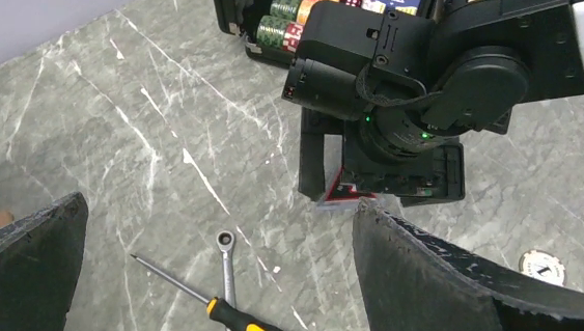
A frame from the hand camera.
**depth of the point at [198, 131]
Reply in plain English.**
It's 20.6 in away.

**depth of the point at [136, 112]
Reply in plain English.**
It's 21.1 in away.

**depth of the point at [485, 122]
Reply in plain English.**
It's 9.6 in away.

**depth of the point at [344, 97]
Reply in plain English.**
It's 11.1 in away.

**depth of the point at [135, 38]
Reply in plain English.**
It's 23.4 in away.

